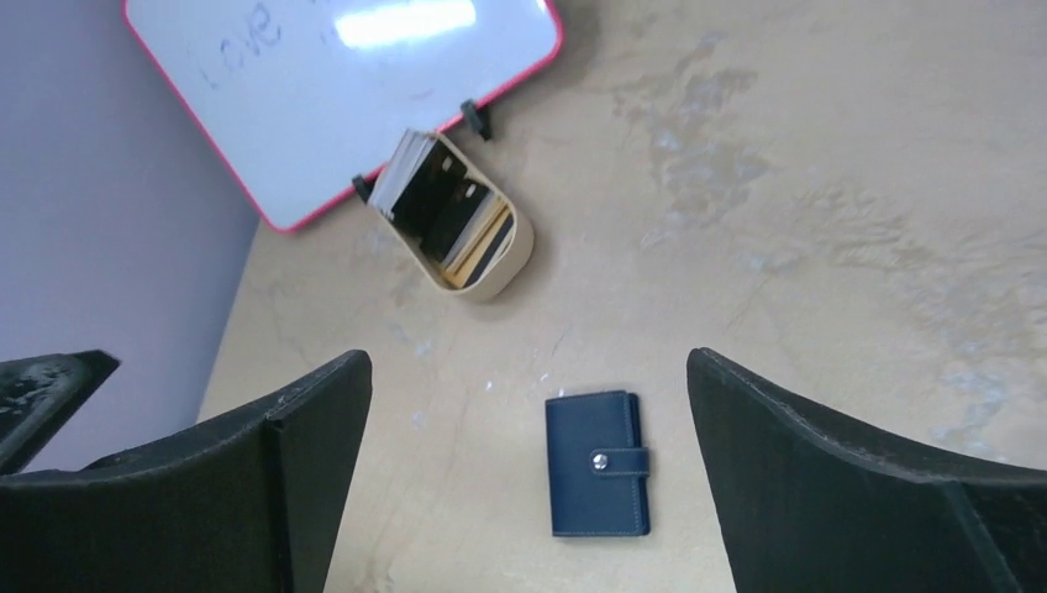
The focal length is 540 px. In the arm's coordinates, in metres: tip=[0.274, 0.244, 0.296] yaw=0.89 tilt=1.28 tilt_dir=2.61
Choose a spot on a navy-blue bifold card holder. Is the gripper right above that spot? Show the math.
Navy-blue bifold card holder: pixel (598, 454)
Where the gripper would land: (709, 446)
Offset right in the image ≈ -0.079 m
Offset up in the image ≈ -0.003 m
Image right, in the arm's axes = (cos(yaw), sin(yaw)) = (cos(0.89), sin(0.89)) = (0.629, 0.777)
Image up, in the arm's axes = (-sin(yaw), cos(yaw)) = (-0.777, 0.629)
Move = offset right × image right + offset up × image up = -0.079 × (0.629, 0.777) + (-0.003) × (-0.777, 0.629) = (-0.047, -0.063) m
Target = tip + move = (0.274, 0.244) + (-0.047, -0.063) = (0.227, 0.181) m
Length of the move = √((-0.047)² + (-0.063)²) = 0.079 m
Lined up (within 0.02 m)? 0.079 ≥ 0.02, so no
